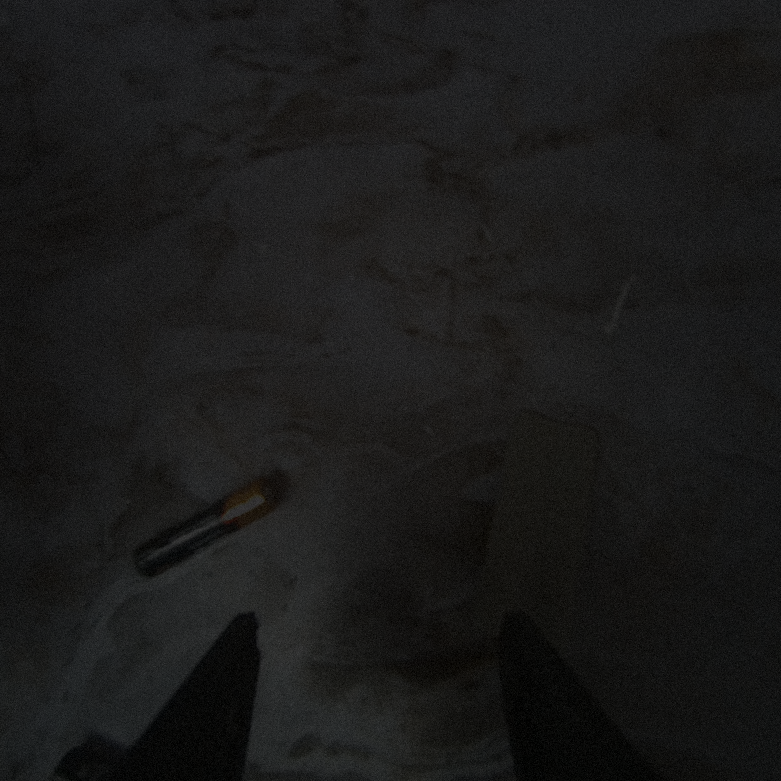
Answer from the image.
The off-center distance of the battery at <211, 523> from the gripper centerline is 4.7 cm left.
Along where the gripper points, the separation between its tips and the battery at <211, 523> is 3.4 cm.
